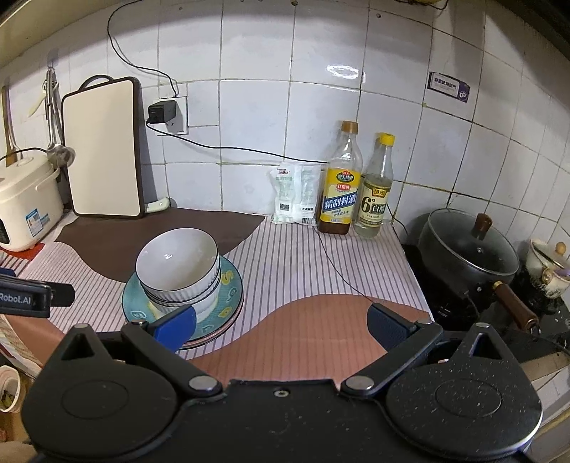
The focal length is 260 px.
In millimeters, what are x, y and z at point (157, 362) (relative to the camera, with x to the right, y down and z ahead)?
(-34, 32, 64)

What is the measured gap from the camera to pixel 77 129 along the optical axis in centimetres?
47.5

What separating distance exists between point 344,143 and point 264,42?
0.869 ft

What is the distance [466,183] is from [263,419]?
0.73 meters

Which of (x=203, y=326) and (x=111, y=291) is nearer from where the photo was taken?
(x=203, y=326)

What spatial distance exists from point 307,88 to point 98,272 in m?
0.56

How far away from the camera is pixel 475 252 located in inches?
16.26

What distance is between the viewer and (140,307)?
362 mm

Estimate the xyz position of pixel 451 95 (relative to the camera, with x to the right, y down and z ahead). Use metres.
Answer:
(0.382, -0.336, 0.430)

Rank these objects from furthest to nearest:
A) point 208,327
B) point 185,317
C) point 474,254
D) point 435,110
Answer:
point 435,110
point 474,254
point 208,327
point 185,317

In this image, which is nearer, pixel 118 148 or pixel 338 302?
pixel 338 302

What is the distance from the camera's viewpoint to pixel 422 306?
1.441 ft

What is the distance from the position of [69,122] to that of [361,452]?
78.2cm

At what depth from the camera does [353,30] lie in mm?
377

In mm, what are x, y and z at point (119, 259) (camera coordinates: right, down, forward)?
(-334, 26, 483)

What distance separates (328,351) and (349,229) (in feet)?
1.08

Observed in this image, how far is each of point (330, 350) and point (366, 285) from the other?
0.16 m

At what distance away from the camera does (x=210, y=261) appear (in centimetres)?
34.2

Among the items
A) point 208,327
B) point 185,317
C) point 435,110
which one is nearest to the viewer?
point 185,317

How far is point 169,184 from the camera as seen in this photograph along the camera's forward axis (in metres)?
0.62

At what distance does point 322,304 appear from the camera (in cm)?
43.9

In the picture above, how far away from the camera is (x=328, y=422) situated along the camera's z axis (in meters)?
0.05

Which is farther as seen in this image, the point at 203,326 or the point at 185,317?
the point at 203,326
